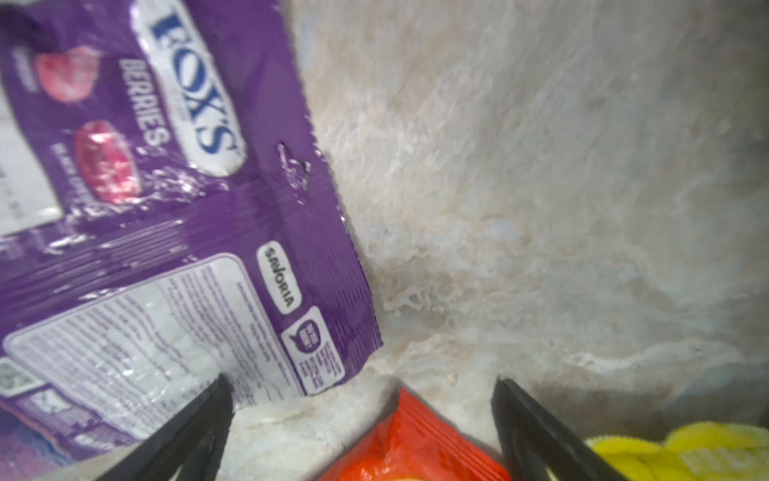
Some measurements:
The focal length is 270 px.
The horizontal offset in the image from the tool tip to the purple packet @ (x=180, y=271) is 50 millimeters to the left.
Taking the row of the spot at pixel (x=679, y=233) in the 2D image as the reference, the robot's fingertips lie below it.
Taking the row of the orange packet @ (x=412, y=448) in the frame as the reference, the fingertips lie above it.
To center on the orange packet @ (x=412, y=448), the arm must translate right.
